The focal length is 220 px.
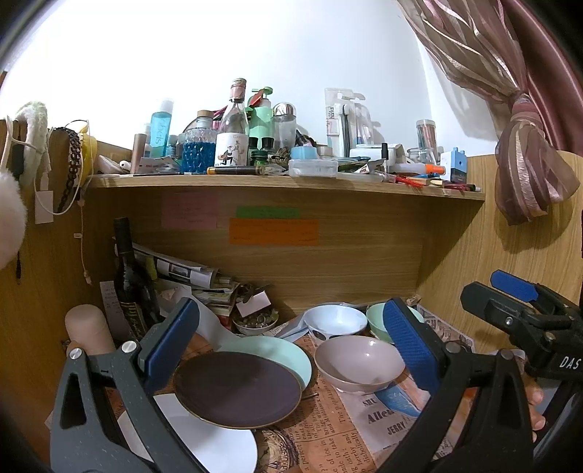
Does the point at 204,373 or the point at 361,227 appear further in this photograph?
the point at 361,227

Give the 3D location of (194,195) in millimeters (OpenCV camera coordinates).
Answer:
(-227, -90, 484)

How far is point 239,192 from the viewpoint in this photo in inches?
19.53

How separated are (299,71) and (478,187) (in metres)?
0.504

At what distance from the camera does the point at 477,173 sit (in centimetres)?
34.3

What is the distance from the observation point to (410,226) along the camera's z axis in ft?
1.808

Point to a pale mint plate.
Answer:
(288, 355)

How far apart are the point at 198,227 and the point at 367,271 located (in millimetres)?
445

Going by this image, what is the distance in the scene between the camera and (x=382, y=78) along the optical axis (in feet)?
1.595

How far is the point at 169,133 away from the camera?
0.453 metres

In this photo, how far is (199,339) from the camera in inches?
14.24

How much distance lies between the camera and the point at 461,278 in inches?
15.78

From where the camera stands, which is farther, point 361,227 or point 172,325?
point 361,227

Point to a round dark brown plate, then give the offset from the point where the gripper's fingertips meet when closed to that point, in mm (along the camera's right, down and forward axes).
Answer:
(239, 389), offset (-82, 213, 155)

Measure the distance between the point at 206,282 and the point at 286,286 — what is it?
21.8 centimetres

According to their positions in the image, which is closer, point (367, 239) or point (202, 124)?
point (202, 124)

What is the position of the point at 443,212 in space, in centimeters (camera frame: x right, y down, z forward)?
(38.8, -5.5, 47.2)

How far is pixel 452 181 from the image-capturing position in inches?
14.98

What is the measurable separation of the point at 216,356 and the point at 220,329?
0.073 m
